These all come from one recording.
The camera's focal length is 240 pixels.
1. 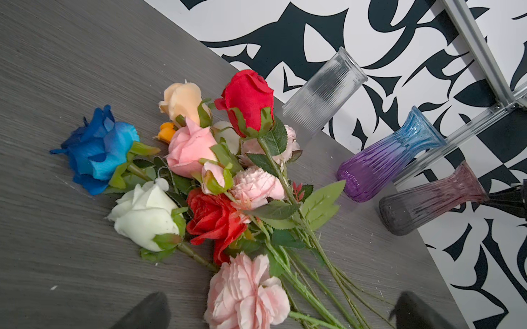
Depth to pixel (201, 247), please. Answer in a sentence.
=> It's about 26.7 centimeters away.
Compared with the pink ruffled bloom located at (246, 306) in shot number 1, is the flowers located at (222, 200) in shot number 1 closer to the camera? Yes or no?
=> no
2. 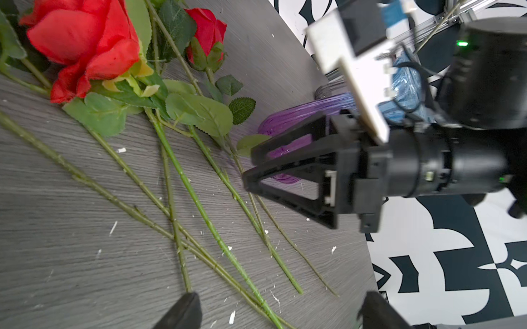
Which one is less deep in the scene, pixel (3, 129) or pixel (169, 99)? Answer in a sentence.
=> The closer one is pixel (3, 129).
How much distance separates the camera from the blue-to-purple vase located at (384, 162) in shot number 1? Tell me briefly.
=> 51.9 centimeters from the camera.
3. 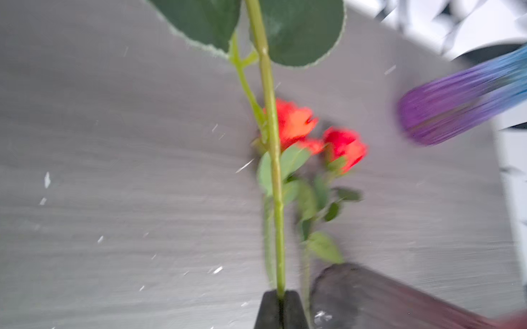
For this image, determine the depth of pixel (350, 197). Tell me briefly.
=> Somewhere near 35.7 centimeters.
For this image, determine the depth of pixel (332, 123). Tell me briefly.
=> 37.9 centimeters from the camera.
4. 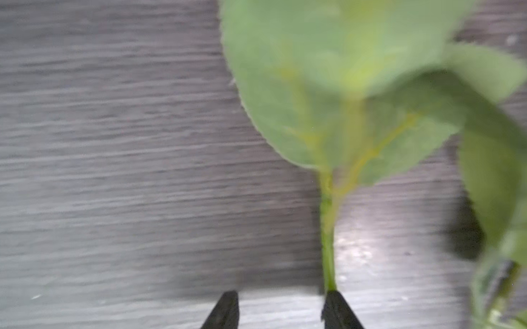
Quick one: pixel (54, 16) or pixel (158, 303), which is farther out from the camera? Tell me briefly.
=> Pixel (158, 303).
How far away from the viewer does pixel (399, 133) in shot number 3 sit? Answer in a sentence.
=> Pixel (399, 133) in shot number 3 sits about 43.7 centimeters away.
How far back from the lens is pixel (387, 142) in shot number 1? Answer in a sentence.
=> It's roughly 52.3 centimeters from the lens.
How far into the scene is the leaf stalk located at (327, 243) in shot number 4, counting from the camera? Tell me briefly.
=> Depth: 9.3 centimeters.
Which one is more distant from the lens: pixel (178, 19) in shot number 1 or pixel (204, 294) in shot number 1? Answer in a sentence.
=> Pixel (178, 19) in shot number 1 is the more distant one.
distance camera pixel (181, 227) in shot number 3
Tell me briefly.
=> About 26.5 centimeters.
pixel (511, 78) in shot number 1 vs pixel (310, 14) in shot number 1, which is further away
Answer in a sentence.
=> Pixel (511, 78) in shot number 1 is deeper.
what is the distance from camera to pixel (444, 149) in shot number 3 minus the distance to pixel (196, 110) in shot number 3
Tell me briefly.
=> Just about 18.6 centimeters.
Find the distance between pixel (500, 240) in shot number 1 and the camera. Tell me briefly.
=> Close to 62.7 centimeters.
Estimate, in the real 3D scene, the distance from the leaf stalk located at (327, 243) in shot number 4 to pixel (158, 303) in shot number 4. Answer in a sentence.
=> My estimate is 7.6 centimeters.
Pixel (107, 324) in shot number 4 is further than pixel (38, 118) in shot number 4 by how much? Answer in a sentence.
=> Pixel (107, 324) in shot number 4 is 2.2 centimeters farther back.
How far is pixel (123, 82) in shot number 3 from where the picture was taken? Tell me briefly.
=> Approximately 27.4 centimeters.
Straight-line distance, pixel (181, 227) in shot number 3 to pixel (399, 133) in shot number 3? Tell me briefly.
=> Around 40.3 centimeters, point to point.
